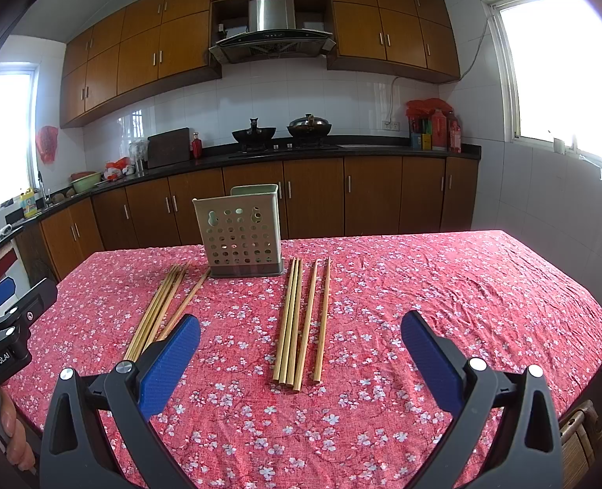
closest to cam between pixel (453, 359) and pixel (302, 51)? pixel (453, 359)
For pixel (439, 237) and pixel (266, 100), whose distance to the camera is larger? pixel (266, 100)
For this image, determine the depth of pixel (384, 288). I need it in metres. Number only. 0.35
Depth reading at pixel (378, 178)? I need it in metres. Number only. 1.48
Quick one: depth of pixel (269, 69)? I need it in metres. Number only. 1.60
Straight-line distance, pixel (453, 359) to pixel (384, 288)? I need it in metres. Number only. 0.30
